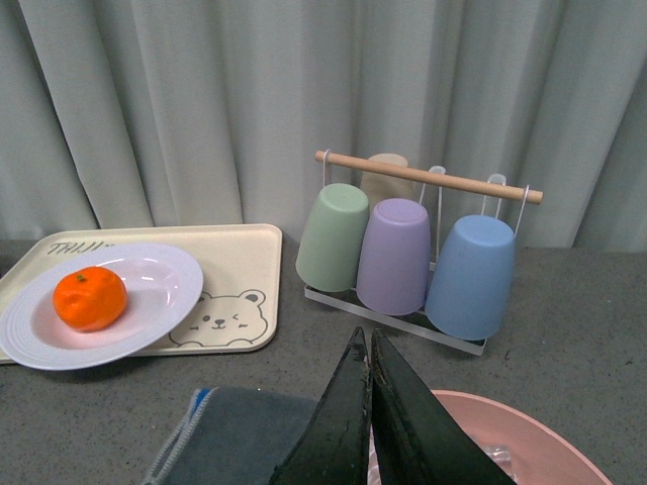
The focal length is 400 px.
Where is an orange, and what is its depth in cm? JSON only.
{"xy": [89, 297], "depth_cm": 42.9}
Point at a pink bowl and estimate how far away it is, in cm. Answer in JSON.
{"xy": [526, 445], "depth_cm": 25.4}
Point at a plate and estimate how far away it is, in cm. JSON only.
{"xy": [153, 304], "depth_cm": 49.3}
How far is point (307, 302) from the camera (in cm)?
51.1
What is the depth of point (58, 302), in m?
0.427
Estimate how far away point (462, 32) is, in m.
0.508
